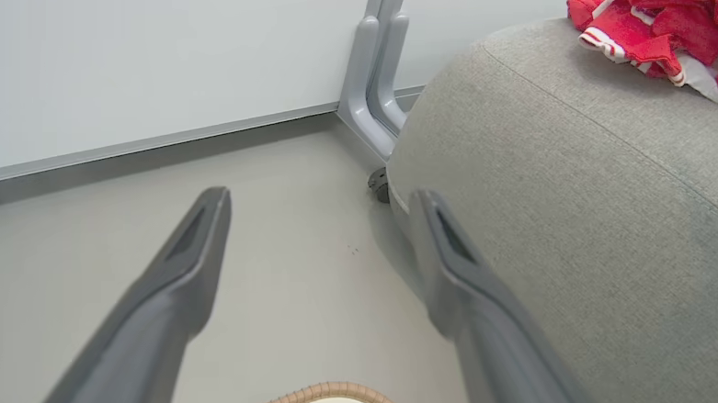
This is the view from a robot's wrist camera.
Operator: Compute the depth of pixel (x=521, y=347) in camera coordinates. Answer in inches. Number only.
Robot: 2.9
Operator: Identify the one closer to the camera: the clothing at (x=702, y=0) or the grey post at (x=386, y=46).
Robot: clothing
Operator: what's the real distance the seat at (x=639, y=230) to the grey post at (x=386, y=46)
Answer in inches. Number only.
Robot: 21.6
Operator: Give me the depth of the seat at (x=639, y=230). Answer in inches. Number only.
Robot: 15.9
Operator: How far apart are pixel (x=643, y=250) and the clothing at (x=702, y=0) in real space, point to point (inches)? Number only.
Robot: 9.0
